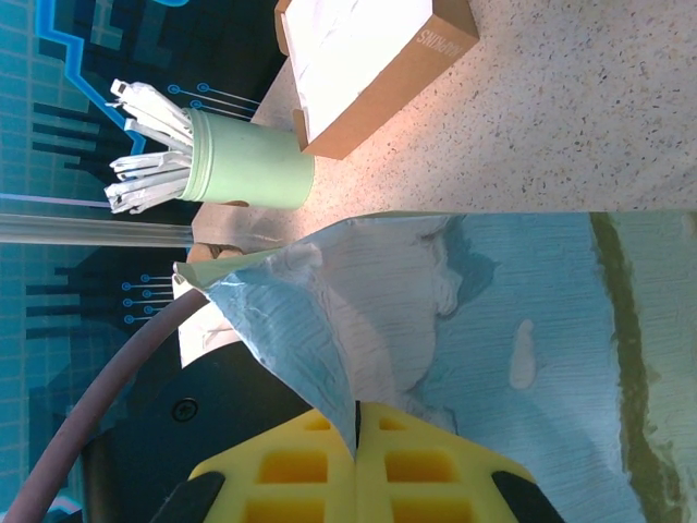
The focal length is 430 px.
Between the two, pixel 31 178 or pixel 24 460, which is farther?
pixel 31 178

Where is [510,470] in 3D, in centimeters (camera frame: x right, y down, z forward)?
(2.4, 3.0, 6.2)

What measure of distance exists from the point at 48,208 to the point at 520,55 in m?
0.873

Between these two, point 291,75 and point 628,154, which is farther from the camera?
point 291,75

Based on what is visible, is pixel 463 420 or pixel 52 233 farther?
pixel 52 233

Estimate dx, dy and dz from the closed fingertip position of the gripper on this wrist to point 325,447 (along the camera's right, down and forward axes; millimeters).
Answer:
(-6, -5, -23)

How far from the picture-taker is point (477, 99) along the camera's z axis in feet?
1.172

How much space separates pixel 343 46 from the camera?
16.98 inches

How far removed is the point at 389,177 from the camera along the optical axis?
0.442 m

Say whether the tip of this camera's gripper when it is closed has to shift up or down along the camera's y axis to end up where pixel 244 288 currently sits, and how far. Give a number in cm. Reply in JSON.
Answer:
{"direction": "up", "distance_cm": 3.0}

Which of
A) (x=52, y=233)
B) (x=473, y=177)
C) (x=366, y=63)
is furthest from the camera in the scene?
(x=52, y=233)

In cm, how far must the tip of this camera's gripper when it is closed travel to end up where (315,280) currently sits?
3.3

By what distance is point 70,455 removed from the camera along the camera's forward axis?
0.099 m

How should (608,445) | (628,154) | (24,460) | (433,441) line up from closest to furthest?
(433,441), (608,445), (628,154), (24,460)

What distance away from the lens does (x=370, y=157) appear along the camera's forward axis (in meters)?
0.467

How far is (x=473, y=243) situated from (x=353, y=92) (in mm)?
327

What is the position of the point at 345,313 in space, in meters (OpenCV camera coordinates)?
(-0.001, 0.012, 0.110)

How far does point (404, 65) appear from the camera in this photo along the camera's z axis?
1.206ft

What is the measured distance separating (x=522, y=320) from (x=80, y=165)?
82.1cm

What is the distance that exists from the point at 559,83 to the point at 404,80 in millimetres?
136

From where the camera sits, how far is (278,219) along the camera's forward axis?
63.3 cm

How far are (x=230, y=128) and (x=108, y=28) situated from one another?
0.224m

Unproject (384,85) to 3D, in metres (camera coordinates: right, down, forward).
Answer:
(0.032, -0.165, 0.388)

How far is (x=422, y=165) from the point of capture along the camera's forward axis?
40.7 cm

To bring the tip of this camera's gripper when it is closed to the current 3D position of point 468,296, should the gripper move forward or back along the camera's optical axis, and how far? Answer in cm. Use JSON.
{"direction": "forward", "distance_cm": 4.2}

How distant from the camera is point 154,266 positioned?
37.52 inches

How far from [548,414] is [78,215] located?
3.159ft
